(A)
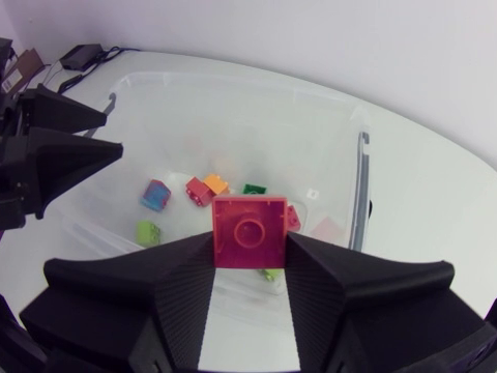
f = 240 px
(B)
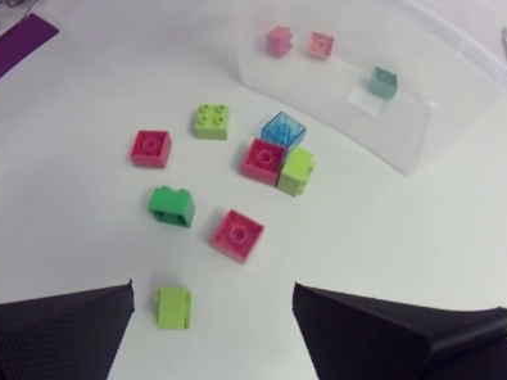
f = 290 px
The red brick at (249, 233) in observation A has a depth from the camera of 9.7 centimetres.
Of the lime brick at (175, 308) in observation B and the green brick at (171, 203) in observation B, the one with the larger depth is the green brick.
